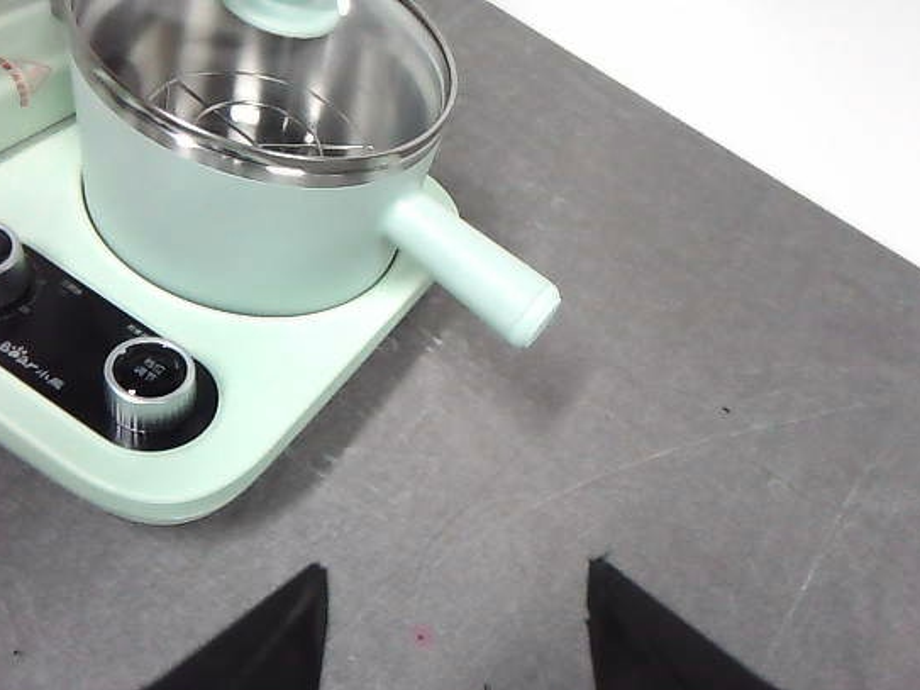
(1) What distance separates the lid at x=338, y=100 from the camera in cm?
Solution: ~37.7 cm.
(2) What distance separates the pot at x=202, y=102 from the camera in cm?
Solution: ~36.9 cm.
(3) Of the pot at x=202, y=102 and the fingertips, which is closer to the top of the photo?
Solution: The pot at x=202, y=102.
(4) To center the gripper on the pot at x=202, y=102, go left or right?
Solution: Left.
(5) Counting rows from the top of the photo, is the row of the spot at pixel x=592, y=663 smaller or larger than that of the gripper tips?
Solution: Larger.
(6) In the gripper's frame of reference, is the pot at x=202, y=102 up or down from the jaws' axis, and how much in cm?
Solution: Up by 7.4 cm.
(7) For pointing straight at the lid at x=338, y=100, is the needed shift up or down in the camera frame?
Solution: Up.
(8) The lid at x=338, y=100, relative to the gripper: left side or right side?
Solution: Left.
